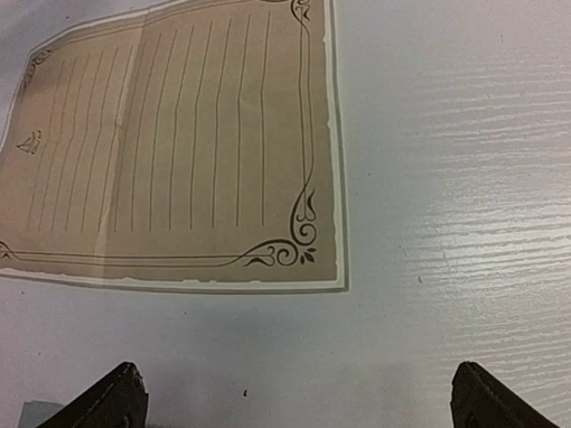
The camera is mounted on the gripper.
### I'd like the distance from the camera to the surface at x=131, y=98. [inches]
About 8.2 in

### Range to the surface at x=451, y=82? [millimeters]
About 164 mm

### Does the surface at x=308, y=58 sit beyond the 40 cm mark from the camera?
No

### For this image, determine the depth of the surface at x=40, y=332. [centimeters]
About 18.8 cm

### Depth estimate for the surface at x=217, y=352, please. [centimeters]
About 16.2 cm

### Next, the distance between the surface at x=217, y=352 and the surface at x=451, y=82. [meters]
About 0.167 m

